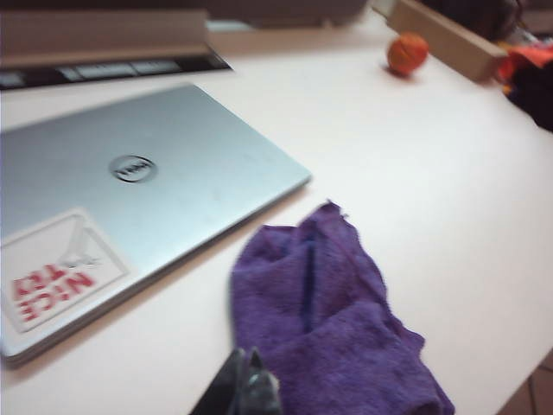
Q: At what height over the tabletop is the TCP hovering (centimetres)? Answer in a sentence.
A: The fingertips are 20.2 cm off the tabletop.
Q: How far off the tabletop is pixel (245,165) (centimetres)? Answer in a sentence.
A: Measured up from the tabletop, pixel (245,165) is at 1.9 cm.
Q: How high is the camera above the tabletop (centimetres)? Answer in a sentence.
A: The lens's height over the tabletop is 29.5 cm.
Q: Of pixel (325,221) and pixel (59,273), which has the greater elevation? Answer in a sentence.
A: Of pixel (325,221) and pixel (59,273), pixel (325,221) is higher.
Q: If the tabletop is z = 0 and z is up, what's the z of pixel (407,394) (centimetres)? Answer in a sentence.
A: Pixel (407,394) is 3.9 cm above the tabletop.
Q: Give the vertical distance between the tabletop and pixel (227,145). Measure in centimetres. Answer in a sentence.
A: Pixel (227,145) is 1.8 cm above the tabletop.
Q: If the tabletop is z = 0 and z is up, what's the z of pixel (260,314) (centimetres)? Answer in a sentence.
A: Relative to the tabletop, the height of pixel (260,314) is 1.5 cm.
